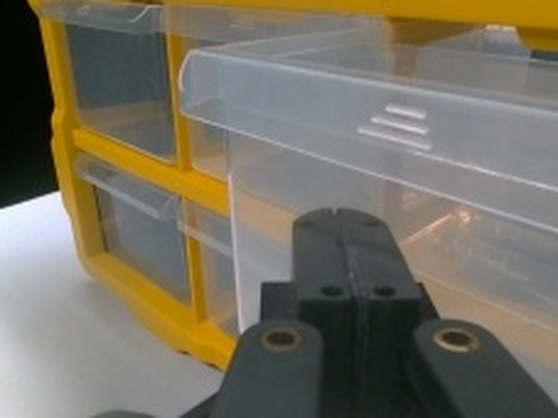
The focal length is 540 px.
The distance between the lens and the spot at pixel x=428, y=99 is 0.09 metres.
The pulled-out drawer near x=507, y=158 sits 0.08 metres from the camera.
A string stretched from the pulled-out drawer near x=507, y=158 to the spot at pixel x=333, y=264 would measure 0.03 metres.
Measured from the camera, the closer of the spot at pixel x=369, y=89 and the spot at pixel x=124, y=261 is the spot at pixel x=369, y=89.
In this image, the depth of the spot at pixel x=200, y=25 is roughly 0.23 metres.
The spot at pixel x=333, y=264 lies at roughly 0.09 metres from the camera.
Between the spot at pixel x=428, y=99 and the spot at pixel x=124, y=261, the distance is 0.33 metres.
